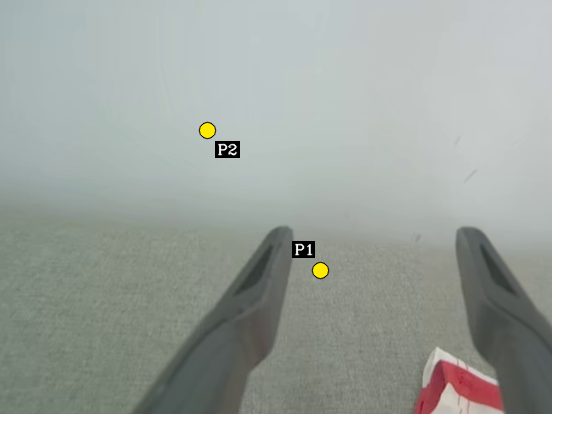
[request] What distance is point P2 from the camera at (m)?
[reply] 0.361
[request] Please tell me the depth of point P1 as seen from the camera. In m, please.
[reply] 0.220
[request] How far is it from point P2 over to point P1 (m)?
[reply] 0.188
